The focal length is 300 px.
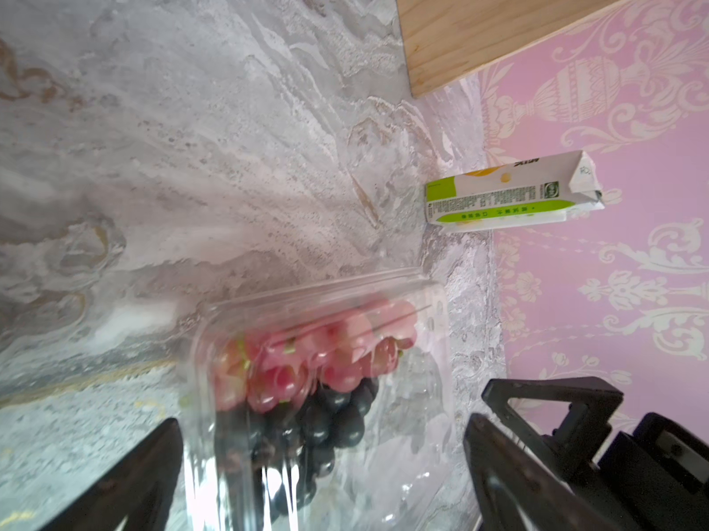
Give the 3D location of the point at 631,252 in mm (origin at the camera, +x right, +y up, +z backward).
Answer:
(397, 19, -474)

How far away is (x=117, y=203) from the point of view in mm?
125

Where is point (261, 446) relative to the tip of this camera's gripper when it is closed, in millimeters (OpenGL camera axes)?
(-35, -31, -43)

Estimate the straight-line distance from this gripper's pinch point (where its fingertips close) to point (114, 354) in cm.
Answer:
10.2

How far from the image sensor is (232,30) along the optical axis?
169mm

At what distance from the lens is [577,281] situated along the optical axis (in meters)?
0.520

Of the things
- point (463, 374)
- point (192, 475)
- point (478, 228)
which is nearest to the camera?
point (192, 475)

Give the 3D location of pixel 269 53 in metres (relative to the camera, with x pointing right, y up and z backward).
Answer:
(-0.057, 0.130, -0.189)

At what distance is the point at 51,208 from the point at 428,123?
0.345m

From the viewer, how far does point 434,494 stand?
1.111 feet

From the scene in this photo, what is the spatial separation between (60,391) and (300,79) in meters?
0.214

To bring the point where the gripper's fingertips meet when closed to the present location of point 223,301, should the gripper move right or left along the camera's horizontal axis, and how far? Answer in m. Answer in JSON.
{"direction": "left", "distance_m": 0.065}

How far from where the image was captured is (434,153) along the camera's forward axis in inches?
14.26

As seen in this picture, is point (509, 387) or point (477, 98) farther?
point (477, 98)

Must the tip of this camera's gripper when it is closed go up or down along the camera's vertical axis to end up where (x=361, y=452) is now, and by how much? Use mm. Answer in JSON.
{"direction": "down", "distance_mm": 95}

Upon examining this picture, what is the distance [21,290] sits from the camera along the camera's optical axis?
0.101 metres

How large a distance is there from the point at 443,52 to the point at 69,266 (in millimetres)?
335

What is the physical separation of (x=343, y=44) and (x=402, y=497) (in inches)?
15.13

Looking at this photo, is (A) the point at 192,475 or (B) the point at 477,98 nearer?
(A) the point at 192,475

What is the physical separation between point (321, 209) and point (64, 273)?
0.495 feet

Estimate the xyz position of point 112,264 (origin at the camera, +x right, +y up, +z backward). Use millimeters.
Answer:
(-108, 0, -123)

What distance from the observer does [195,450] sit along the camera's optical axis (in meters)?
0.149

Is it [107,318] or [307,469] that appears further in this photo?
[307,469]

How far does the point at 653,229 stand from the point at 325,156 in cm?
49.1

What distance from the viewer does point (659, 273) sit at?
0.463 meters

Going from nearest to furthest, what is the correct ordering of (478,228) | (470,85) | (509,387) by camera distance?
(509,387), (478,228), (470,85)

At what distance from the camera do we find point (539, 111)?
505mm
